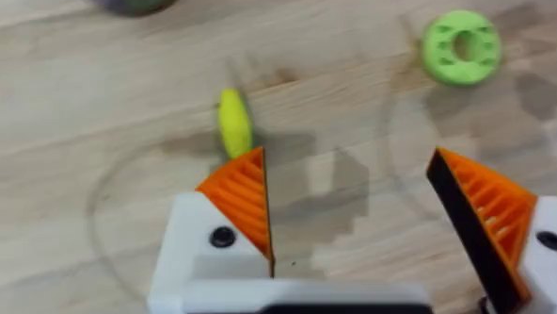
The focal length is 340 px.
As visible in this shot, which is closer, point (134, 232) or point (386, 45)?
point (134, 232)

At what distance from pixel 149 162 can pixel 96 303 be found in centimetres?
16.3

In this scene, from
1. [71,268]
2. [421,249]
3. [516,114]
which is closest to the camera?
[71,268]

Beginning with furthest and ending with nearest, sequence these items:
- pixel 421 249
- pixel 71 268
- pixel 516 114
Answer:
1. pixel 516 114
2. pixel 421 249
3. pixel 71 268

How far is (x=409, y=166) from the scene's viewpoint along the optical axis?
0.43 m

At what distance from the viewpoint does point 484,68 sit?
44.2 cm

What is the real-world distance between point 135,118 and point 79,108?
0.208 feet

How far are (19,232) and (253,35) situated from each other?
351 millimetres

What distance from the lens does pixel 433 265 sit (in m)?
0.42

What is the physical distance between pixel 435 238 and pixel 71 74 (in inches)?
18.75

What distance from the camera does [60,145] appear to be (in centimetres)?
38.2

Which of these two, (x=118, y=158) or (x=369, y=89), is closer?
(x=118, y=158)

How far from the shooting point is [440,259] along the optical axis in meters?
0.42

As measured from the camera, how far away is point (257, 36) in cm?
43.0

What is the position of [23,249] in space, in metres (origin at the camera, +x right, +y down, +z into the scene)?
(-0.278, 0.101, 0.363)

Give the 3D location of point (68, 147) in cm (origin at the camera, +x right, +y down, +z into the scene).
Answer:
(-23.9, -1.1, 38.2)

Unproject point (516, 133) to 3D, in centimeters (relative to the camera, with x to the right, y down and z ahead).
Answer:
(30.8, -3.0, 45.5)

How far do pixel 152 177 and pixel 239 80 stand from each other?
6.09 inches

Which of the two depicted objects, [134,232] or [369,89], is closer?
[134,232]

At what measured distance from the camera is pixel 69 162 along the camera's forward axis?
380 millimetres

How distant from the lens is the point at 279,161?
0.41 metres

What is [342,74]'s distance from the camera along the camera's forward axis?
0.44 meters

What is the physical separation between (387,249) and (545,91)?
30.3 cm
